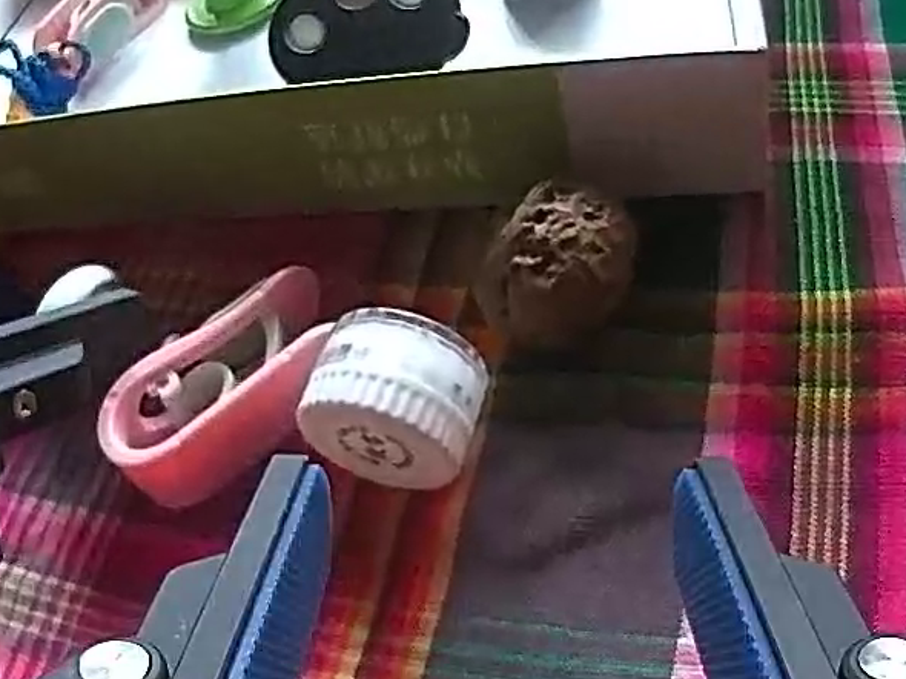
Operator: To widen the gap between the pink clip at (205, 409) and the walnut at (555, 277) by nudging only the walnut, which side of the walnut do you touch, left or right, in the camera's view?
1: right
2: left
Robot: 2
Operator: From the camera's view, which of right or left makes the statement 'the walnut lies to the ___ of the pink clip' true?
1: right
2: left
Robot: 1
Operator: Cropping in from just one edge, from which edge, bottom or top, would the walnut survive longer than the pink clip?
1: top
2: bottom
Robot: 2
